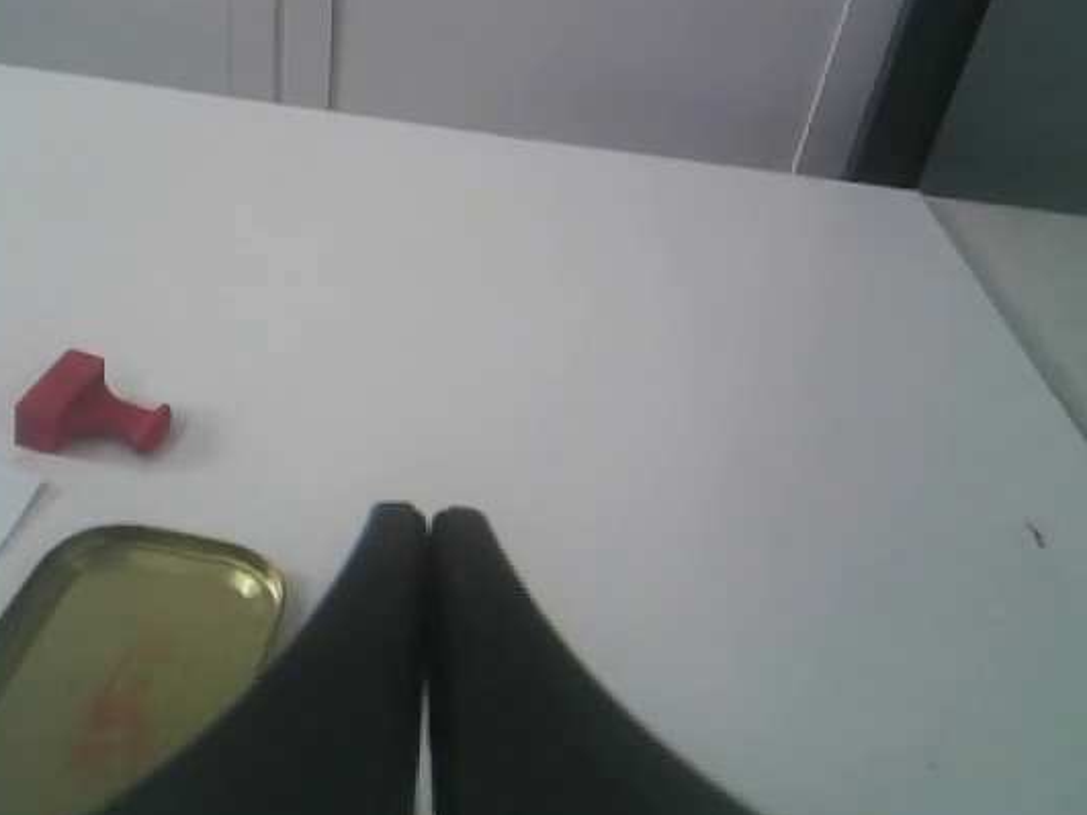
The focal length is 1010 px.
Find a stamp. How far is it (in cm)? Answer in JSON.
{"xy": [84, 406], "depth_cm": 42.1}
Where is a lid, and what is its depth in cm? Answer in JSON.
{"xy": [84, 678], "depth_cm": 32.6}
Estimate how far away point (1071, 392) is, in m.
0.504
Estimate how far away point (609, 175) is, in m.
0.675
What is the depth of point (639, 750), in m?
0.065
